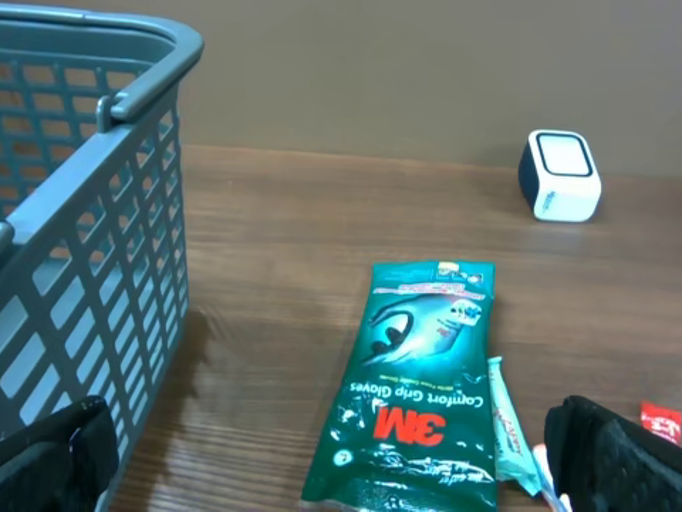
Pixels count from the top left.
Query: is pixel (63, 458) closer than 20 centimetres to the camera
Result: yes
Query: Is a green packet in the frame?
Result: yes
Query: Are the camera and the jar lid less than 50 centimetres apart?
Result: This photo doesn't show any jar lid.
Query: Check the photo: how much farther is pixel (311, 132) than the basket @ (154, 86) in cm? Use a full sentence.
Result: Measured from the camera, pixel (311, 132) sits behind the basket @ (154, 86) by 49.8 centimetres.
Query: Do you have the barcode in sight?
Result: no
Query: What depth does the camera see pixel (286, 155) at in cm? Use a full sentence.
Result: The range from the camera to pixel (286, 155) is 75.6 centimetres.
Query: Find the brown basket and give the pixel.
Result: I can't see the brown basket here.
